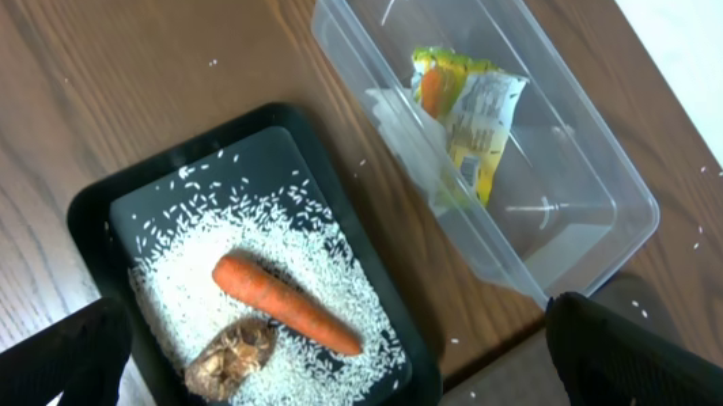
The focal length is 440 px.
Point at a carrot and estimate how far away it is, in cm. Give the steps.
Position in the image: (242, 279)
Edges: (217, 266), (359, 342)
Span in pixels = √((359 - 217)² + (342 - 266)²) = 161 px
True span ≈ 13.1 cm
Depth = focal length · true span / span in pixels = 440 · 13.1 / 161 = 35.8 cm
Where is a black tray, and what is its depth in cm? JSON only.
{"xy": [109, 249], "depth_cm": 33.8}
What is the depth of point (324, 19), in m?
0.354
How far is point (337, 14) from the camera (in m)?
0.319
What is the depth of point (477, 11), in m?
0.382
